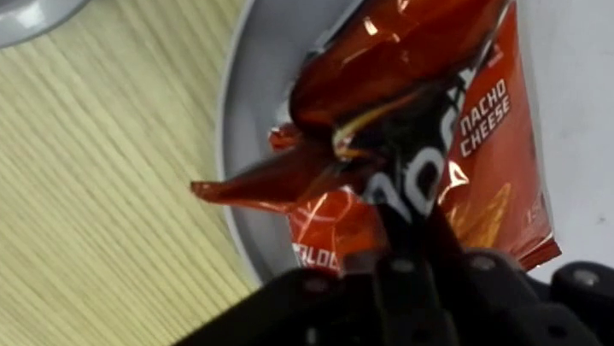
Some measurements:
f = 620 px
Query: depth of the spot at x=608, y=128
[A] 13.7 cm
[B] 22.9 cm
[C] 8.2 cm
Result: [B] 22.9 cm
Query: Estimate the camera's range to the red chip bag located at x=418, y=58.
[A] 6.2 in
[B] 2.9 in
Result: [A] 6.2 in
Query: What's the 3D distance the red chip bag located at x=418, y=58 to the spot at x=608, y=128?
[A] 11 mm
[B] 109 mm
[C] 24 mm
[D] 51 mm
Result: [B] 109 mm
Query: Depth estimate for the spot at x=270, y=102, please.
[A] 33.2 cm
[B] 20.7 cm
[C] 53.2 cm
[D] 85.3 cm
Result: [B] 20.7 cm
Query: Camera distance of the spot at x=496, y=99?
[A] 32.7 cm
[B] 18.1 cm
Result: [B] 18.1 cm
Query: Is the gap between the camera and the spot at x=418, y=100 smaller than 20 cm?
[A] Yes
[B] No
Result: [A] Yes
